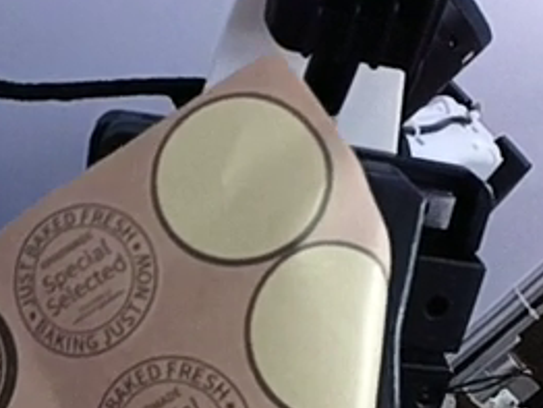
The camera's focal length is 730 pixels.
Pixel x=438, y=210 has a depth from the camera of 7.1 inches.
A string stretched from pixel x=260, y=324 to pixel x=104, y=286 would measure 0.9 inches.
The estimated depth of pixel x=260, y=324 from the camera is 3.7 inches.
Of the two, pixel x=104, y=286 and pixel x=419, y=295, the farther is pixel x=419, y=295.
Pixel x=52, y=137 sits 28.3 inches from the camera.
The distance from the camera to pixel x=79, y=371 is 3.7 inches.
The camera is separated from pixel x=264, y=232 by 3.9 inches.
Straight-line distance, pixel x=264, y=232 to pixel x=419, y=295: 3.6 inches.
